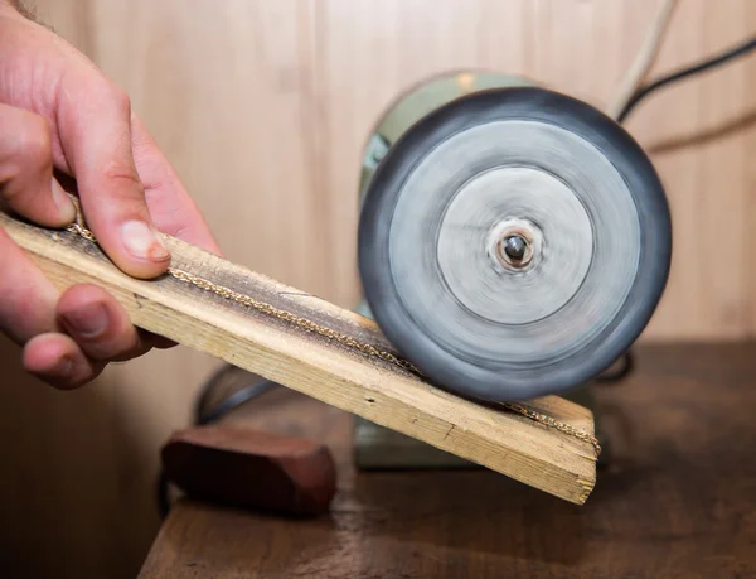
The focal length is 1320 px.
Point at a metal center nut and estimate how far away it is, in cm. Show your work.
Position in the image: (514, 244)
Endpoints: (499, 265), (529, 222)
Size in the image = sqrt((529 - 499)^2 + (265 - 222)^2) = 52 px
Physical size: about 2.1 cm
Depth = focal length * physical size / size in the image = 1320 * 2.1 / 52 = 53.3 cm
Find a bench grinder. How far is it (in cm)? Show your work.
Position in the image: (503, 246)
Endpoints: (454, 462), (541, 87)
Size in the image = sqrt((541 - 454)^2 + (462 - 87)^2) = 385 px
Physical size: about 15.4 cm
Depth = focal length * physical size / size in the image = 1320 * 15.4 / 385 = 52.8 cm
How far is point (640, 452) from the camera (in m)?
0.730
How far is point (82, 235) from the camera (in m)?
0.576
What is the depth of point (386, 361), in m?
0.569
